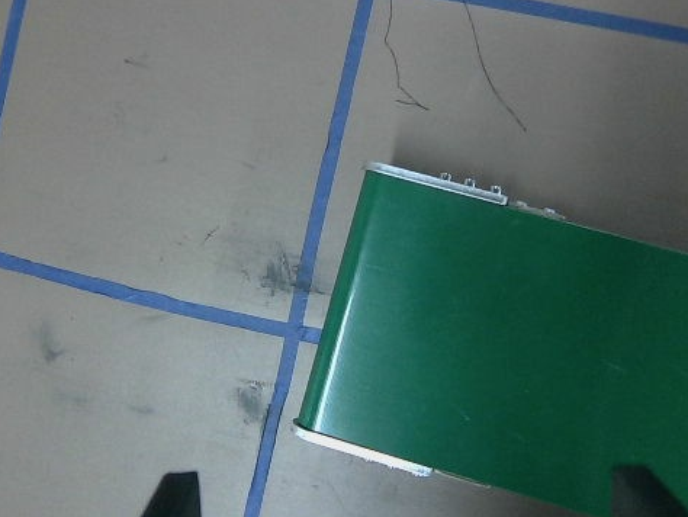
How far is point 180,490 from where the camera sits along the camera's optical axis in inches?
5.39

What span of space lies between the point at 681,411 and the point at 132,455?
13.70 inches

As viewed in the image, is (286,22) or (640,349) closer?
(640,349)

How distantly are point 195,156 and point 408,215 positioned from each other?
169 mm

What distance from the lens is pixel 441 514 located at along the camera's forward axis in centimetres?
44.5

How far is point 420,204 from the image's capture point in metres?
0.374

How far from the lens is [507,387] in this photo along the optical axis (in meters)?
0.369

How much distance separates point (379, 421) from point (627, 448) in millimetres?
134

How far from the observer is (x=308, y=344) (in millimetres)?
453

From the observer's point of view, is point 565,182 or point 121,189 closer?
point 565,182

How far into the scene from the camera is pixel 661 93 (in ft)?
1.394

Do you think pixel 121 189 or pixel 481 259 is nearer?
pixel 481 259

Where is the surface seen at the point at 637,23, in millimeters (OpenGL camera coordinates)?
(189, 151, -426)

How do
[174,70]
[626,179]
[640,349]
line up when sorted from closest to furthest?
[640,349]
[626,179]
[174,70]

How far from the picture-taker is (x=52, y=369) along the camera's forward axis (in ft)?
1.554

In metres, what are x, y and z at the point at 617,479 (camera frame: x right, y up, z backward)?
(0.058, -0.047, -0.143)

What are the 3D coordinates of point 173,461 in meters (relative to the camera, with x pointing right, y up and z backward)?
(-0.117, -0.139, -0.465)

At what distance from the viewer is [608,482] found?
0.363 m

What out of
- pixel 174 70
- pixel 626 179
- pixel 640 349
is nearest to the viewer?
pixel 640 349

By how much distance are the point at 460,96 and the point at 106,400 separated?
0.318m

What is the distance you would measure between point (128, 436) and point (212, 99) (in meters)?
0.239

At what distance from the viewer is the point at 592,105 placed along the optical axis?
430 millimetres

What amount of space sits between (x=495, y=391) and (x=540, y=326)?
4.4 cm
